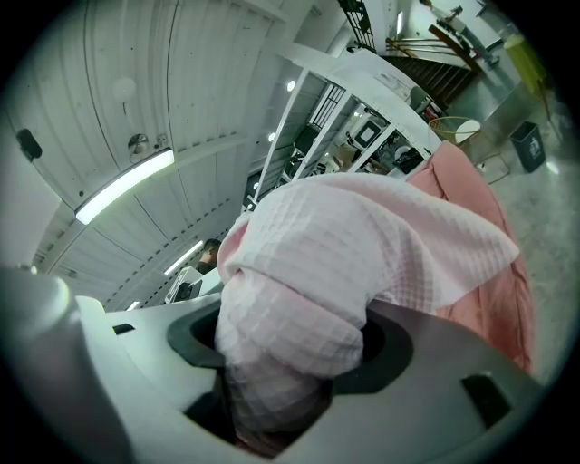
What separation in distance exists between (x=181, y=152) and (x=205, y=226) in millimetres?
2299

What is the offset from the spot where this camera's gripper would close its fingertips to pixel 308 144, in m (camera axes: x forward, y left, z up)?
(1.112, -0.197, 0.888)

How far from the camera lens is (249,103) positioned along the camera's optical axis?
1641 millimetres

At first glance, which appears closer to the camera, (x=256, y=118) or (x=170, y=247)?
(x=256, y=118)

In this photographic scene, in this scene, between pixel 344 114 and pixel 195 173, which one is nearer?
pixel 344 114

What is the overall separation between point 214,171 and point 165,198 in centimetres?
100.2

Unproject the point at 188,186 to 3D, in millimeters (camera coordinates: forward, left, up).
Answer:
(1954, 1713, 727)

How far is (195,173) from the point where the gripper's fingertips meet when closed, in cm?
257.5

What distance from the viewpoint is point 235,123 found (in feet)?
5.920

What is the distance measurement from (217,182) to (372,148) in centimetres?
277.1

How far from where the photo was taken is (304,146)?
4.097 feet

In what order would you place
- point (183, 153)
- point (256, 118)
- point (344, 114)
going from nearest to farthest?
point (344, 114)
point (183, 153)
point (256, 118)

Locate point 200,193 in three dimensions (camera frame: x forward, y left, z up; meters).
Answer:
(2.377, 1.742, 0.702)

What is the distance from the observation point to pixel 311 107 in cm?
127.8

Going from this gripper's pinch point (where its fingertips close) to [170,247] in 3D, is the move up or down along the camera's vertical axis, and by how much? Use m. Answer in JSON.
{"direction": "down", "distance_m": 0.369}

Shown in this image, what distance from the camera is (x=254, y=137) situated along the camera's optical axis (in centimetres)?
208.0

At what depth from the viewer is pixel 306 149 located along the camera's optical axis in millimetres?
1252

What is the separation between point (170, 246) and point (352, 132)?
3760 millimetres

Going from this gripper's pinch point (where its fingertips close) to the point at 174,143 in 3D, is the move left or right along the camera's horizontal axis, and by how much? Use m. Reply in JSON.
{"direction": "left", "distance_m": 1.403}

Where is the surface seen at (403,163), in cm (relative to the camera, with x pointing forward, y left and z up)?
(90.4, -98.0, 56.3)

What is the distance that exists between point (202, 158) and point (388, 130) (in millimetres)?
2398

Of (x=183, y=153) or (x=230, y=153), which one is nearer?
(x=183, y=153)

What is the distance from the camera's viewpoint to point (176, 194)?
5.993 feet

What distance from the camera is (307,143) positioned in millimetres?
1219

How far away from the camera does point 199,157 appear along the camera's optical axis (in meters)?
1.560

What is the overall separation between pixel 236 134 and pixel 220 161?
0.583 meters

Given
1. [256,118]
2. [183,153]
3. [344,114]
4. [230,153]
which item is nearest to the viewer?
[344,114]
